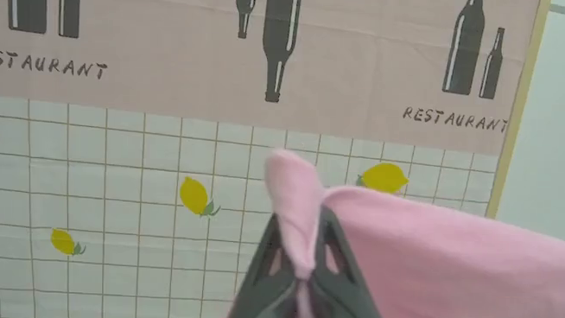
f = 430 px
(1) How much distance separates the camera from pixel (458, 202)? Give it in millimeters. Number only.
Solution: 651
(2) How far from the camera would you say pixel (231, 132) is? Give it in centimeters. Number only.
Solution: 58.9
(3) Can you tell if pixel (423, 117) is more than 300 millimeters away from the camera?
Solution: yes
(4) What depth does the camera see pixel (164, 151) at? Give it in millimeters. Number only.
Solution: 580
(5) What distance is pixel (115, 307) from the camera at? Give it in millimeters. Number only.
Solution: 614
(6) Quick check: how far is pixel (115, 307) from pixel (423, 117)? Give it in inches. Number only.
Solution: 21.1
